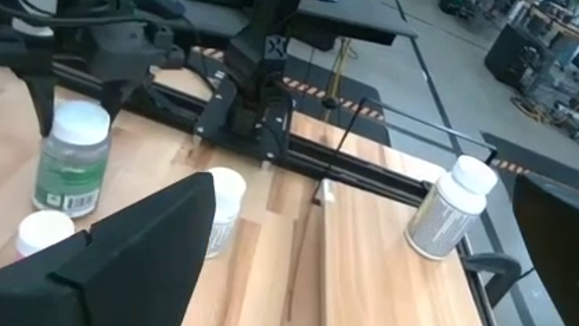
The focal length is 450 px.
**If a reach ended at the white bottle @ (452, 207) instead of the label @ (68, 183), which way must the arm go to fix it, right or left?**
left

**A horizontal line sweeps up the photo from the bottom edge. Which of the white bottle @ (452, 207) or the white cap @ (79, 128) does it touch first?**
the white bottle

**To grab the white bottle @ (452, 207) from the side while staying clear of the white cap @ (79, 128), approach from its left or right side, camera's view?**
right

